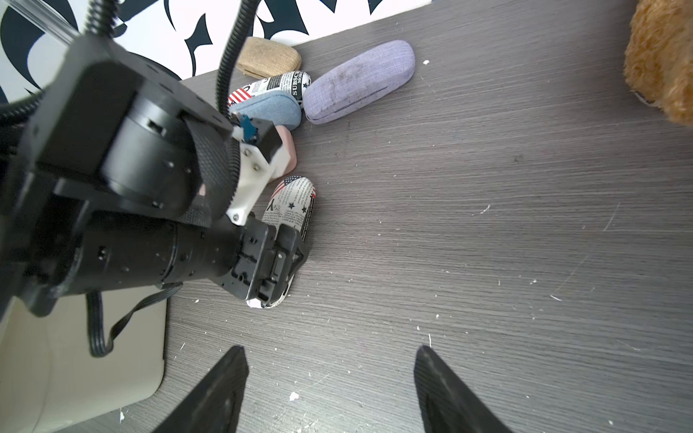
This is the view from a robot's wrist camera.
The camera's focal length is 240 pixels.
Question: Please report the distance between the lens and the point at 609,281. (in millimetres) A rough figure will do.
Answer: 195

Question: Please report the distance between the lens and the point at 420,350. (in millimetres) A rough figure will do.
Answer: 92

Question: Please report the distance between the lens and the point at 297,402. (in millimetres) A rough figure will do.
Answer: 257

